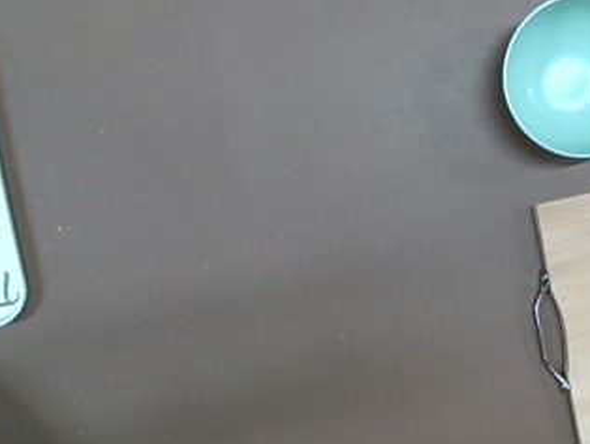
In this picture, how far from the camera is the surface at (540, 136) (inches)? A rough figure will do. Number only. 23
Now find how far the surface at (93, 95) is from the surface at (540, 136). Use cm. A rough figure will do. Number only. 39
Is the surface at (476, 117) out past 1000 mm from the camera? no
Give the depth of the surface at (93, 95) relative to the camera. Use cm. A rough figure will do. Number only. 67
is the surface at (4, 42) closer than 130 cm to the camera yes
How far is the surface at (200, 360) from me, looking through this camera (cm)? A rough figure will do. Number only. 68
